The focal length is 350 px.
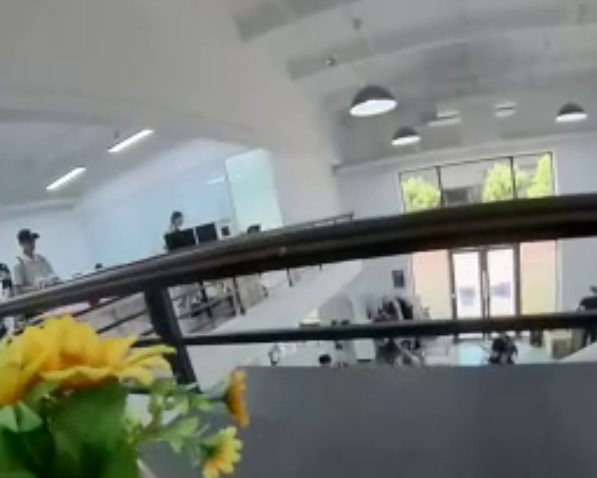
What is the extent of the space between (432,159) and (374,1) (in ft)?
11.270

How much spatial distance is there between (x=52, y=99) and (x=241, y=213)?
3711 millimetres

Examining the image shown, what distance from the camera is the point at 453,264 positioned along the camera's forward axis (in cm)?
704.9

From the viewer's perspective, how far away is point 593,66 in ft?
16.663

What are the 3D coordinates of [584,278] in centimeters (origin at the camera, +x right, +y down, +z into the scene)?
(556.9, 50.8, 581.3)

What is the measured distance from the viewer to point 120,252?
5.848 metres

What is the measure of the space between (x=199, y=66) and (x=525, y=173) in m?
6.038

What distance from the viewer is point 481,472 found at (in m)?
0.311

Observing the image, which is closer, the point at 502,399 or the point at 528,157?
the point at 502,399

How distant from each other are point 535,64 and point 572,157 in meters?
1.932

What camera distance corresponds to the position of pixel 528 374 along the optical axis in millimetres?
475

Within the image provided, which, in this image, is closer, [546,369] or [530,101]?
[546,369]

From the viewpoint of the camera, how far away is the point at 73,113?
2.408m

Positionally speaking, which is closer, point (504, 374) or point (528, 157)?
point (504, 374)

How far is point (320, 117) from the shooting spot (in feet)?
22.839

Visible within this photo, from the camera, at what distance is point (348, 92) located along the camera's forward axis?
256.48 inches

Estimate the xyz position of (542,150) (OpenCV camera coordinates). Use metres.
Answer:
(4.576, -1.880, 6.100)

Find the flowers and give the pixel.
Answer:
(26, 423)
